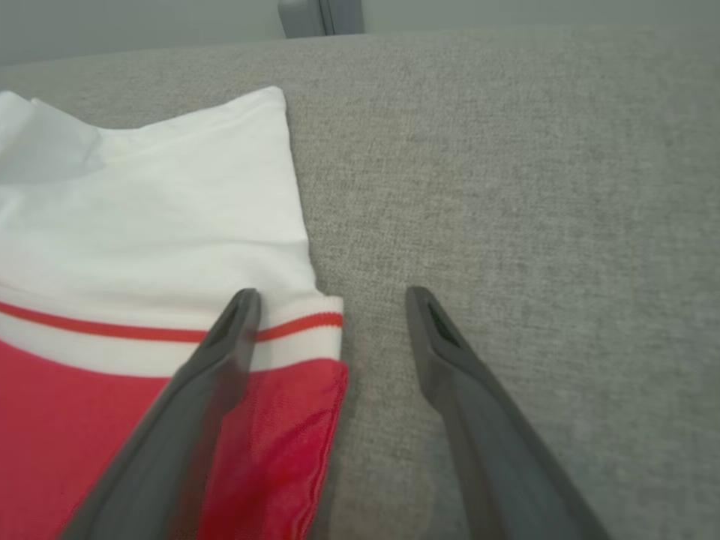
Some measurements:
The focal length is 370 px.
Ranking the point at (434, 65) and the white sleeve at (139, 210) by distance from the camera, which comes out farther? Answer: the point at (434, 65)
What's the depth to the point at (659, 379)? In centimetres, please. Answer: 8.8 centimetres
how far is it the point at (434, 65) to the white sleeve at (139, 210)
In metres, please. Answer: 0.121 metres
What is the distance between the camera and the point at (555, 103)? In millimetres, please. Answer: 127 millimetres
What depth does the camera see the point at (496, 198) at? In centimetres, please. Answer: 11.2 centimetres
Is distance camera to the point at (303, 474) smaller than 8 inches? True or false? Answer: true
